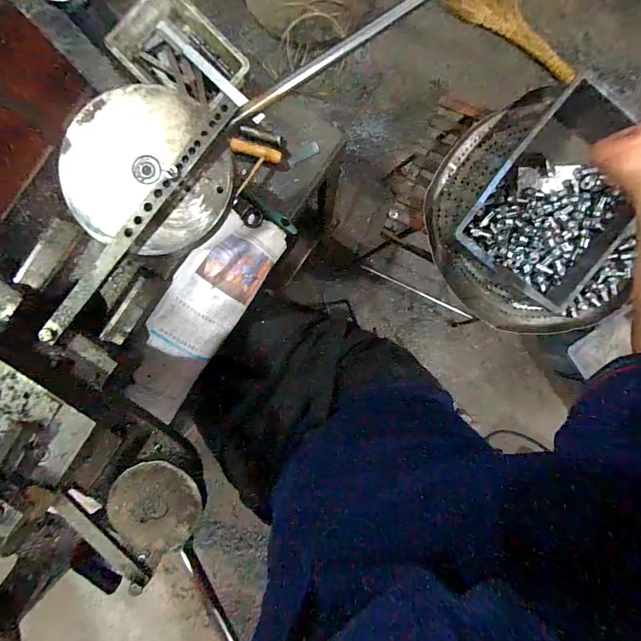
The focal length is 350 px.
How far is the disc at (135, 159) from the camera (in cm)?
39.6
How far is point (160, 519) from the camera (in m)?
0.37
